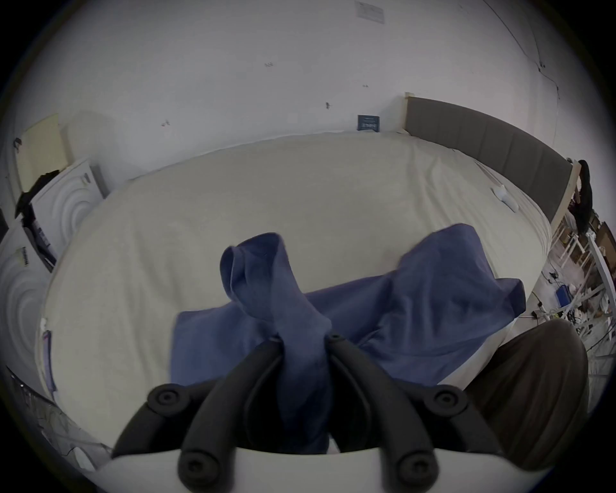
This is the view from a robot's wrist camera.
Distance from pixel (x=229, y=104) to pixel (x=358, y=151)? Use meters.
About 0.781 meters apart.

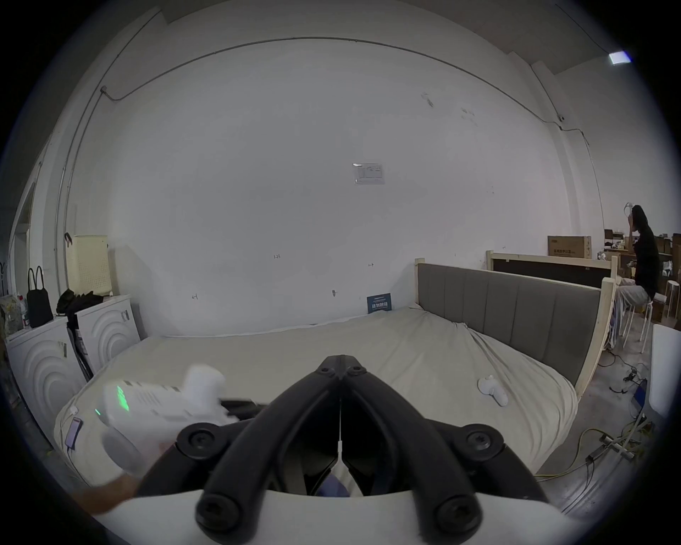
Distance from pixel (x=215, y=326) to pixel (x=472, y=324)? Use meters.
About 1.552 meters apart.

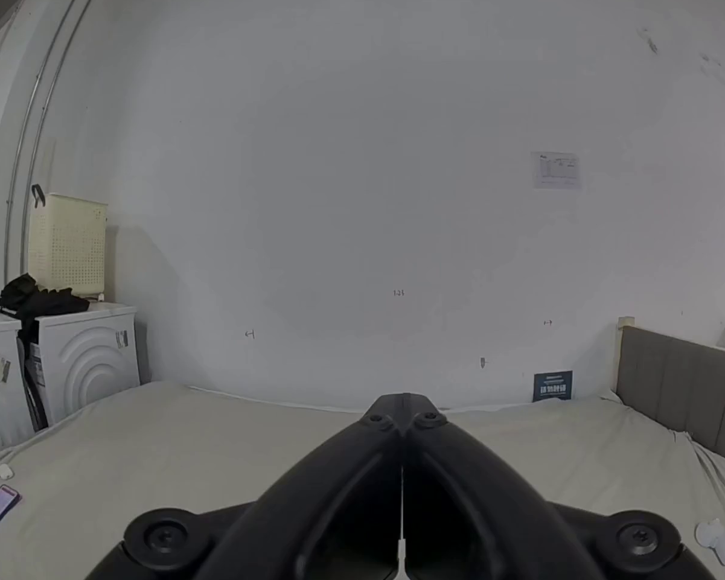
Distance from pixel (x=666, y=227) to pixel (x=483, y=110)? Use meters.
About 1.036 meters apart.

